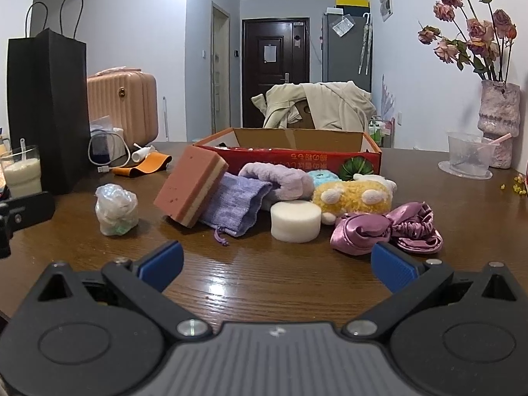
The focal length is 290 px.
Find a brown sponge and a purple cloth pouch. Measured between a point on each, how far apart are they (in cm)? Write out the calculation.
Brown sponge: pixel (190, 190), depth ≈ 34.0 cm
Purple cloth pouch: pixel (239, 205), depth ≈ 34.1 cm
Gap in the image plane ≈ 6.3 cm
Depth gap = 34.1 − 34.0 = 0.1 cm
Total distance = √(gap in the image plane² + depth gap²) = √(6.3² + 0.1²) = 6.3 cm
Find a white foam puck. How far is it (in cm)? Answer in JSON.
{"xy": [295, 221], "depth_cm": 31.6}
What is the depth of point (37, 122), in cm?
38.9
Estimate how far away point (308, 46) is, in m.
4.505
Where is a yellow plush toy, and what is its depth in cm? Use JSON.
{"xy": [351, 198], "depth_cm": 34.1}
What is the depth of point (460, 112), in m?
1.000
